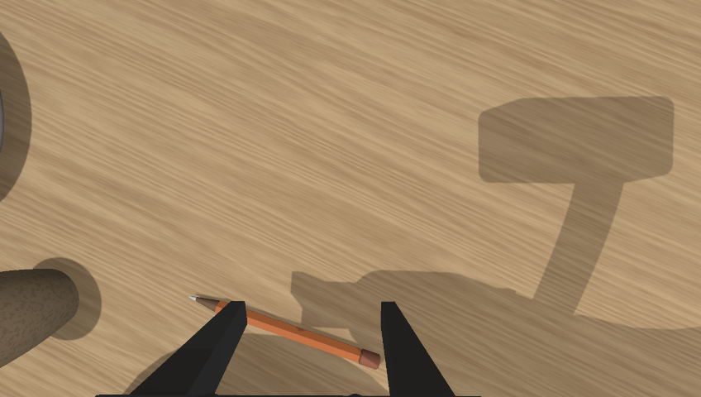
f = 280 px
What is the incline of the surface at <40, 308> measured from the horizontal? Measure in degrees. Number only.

81

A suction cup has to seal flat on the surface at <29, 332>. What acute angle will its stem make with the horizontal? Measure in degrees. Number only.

6

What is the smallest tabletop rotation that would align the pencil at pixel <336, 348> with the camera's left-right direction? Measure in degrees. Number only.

17

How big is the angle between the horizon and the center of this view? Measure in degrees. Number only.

83

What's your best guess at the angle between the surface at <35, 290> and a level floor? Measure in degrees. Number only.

80

